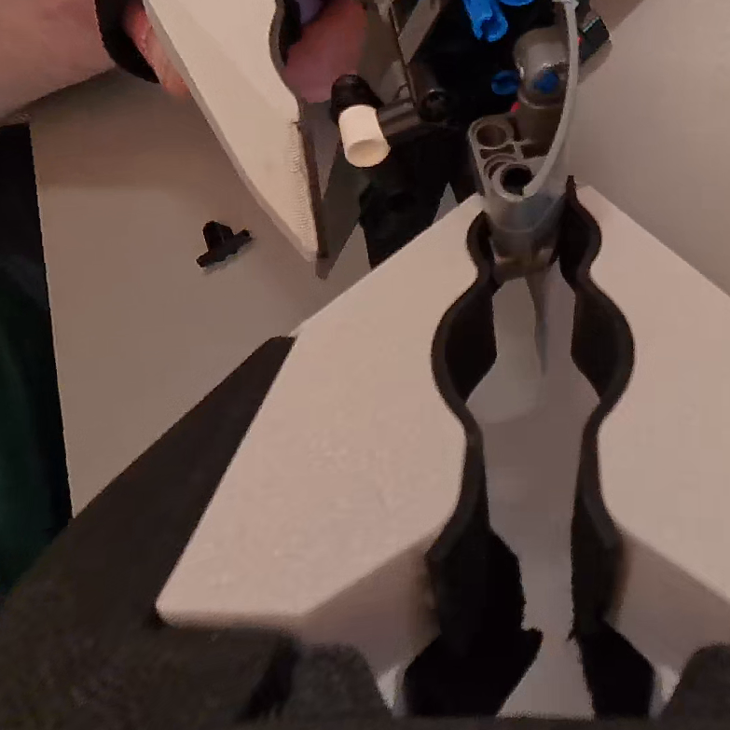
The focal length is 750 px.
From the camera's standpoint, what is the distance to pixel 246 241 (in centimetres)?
31.2

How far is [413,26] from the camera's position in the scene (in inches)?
4.58

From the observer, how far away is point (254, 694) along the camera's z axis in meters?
0.07

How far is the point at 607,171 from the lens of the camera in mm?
239

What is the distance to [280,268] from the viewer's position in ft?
1.00

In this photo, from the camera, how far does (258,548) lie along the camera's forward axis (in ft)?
0.25

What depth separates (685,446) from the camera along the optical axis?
75mm

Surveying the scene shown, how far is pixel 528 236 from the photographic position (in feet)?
0.36
